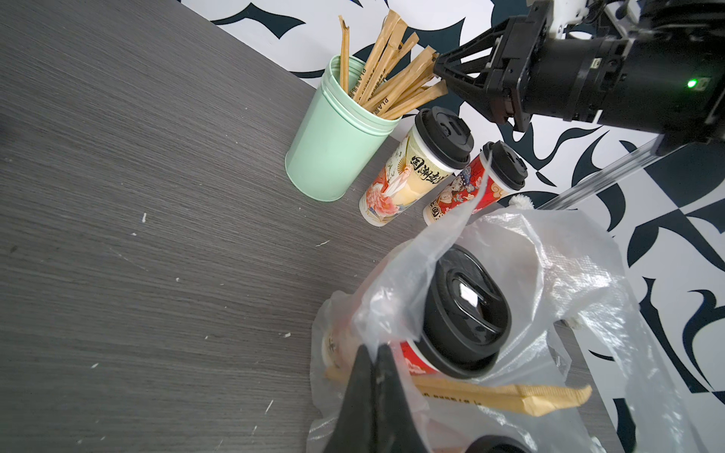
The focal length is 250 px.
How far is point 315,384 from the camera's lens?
0.810 ft

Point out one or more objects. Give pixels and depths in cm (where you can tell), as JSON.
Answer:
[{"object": "cream-yellow paper cup", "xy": [408, 172], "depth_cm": 32.3}, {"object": "loose brown stick", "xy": [491, 396]}, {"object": "red-sleeved paper cup", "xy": [467, 188], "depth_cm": 41.6}]

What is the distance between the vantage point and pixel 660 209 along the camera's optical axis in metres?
0.623

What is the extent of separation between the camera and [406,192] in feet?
1.127

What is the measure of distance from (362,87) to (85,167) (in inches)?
11.38

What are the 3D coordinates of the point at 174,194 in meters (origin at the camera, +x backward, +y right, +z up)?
(-0.267, -0.205, 0.023)

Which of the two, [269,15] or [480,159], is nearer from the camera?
[480,159]

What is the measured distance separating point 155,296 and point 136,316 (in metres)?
0.018

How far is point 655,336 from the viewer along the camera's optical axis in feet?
1.855

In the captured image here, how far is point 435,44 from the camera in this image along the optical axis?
1.614 feet

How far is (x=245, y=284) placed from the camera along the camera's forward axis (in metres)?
0.262

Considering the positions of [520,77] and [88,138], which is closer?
[520,77]

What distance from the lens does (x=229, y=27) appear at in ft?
1.535

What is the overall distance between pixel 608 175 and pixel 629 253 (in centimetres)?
20.9

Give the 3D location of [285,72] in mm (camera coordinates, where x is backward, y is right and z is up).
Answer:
(-495, -164, 266)

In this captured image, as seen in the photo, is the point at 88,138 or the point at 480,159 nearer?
the point at 88,138

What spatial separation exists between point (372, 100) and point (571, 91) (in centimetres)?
18.8

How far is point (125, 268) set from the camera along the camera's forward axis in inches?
8.46
